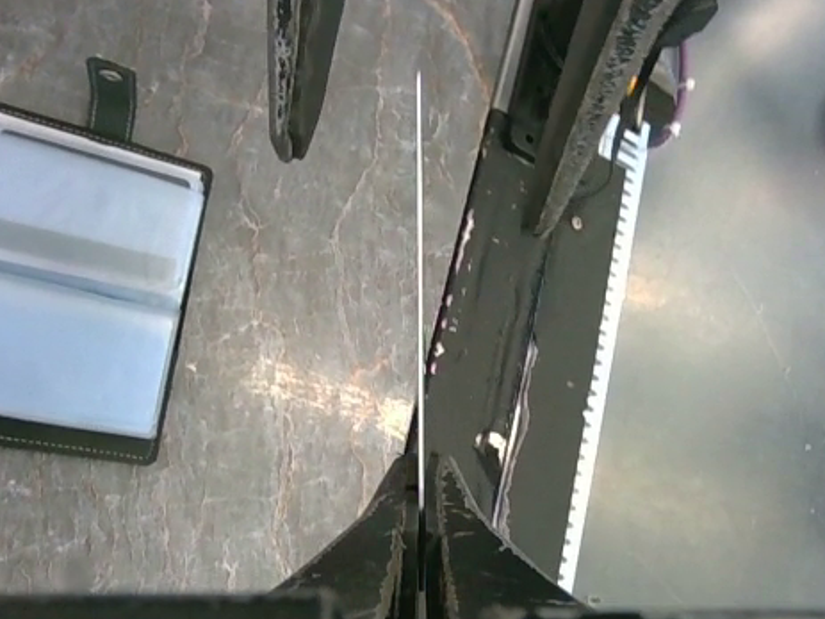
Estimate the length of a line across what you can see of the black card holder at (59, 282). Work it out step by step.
Physical span ~ 19.9 cm
Opposite edges: (27, 448), (103, 61)
Span in pixels = sqrt((103 - 27)**2 + (448 - 61)**2) = 394 px
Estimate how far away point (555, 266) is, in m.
0.464
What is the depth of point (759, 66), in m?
0.603
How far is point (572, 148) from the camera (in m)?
0.121
